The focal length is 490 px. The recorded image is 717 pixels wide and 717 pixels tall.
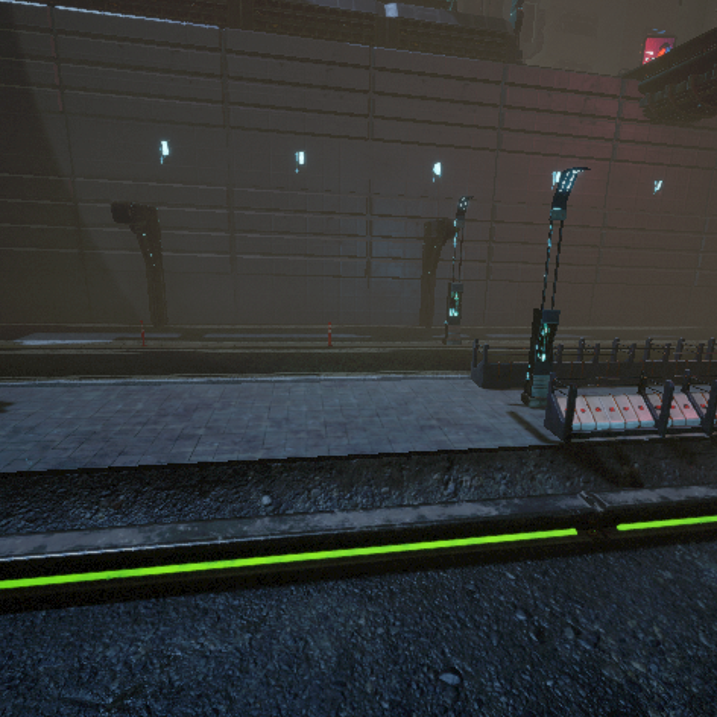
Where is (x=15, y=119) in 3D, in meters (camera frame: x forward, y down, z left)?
(20.55, -9.21, 13.05)

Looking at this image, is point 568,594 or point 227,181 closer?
point 568,594

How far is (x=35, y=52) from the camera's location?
19.9 m

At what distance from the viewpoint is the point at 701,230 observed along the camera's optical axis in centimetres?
2424

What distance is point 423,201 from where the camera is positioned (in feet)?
73.9

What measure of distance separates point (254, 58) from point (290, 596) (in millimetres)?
20894

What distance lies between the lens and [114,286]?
2231 cm

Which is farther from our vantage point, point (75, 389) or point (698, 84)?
point (698, 84)

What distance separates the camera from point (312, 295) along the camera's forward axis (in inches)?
914

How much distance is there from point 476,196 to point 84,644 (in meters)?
22.0

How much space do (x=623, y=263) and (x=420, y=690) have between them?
966 inches

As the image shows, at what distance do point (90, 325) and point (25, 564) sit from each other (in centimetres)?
1699

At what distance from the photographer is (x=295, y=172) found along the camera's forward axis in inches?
863

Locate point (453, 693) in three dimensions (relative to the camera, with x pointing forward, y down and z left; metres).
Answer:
(5.47, 3.90, -1.12)

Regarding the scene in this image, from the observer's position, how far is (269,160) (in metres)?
21.7

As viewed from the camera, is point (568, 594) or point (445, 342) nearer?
point (568, 594)

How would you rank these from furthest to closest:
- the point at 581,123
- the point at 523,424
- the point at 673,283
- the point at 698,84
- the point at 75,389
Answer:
1. the point at 673,283
2. the point at 581,123
3. the point at 698,84
4. the point at 75,389
5. the point at 523,424

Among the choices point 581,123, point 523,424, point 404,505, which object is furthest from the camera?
point 581,123

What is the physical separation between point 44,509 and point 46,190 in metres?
17.0

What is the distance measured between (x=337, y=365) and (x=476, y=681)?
1119 cm

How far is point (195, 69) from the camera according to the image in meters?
20.5

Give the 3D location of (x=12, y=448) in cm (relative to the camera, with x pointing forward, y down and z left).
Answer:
(962, 168, 626)

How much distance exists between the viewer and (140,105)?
20619 mm
